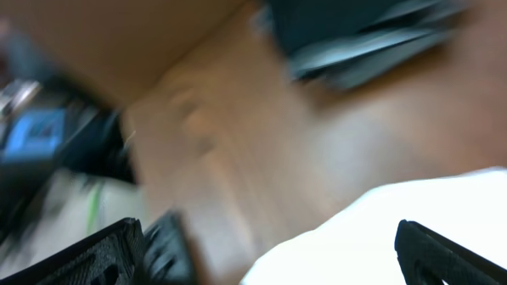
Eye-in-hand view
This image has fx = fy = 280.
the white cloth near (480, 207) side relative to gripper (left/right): Right
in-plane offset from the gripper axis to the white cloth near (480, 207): 0.230 metres right; 0.128 metres down
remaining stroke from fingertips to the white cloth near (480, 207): 0.167 metres
